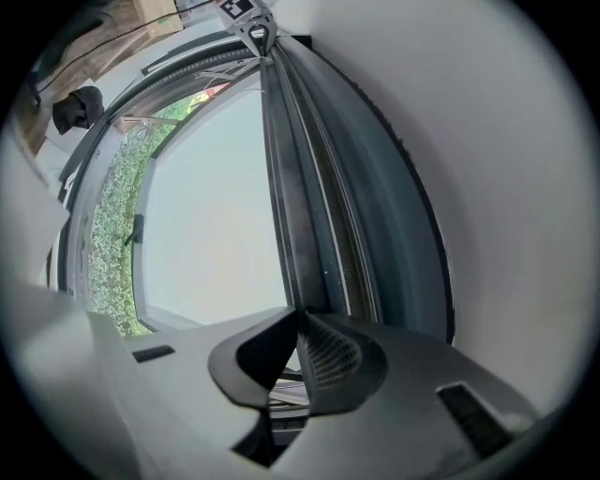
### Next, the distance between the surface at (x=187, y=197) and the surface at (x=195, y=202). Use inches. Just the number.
2.2

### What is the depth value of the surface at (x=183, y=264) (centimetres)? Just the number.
27.9

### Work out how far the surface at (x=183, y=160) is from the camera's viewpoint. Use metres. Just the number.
0.381

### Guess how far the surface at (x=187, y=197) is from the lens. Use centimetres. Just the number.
31.1

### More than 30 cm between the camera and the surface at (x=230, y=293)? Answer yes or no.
No.

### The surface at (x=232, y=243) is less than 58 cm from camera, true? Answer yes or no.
Yes.

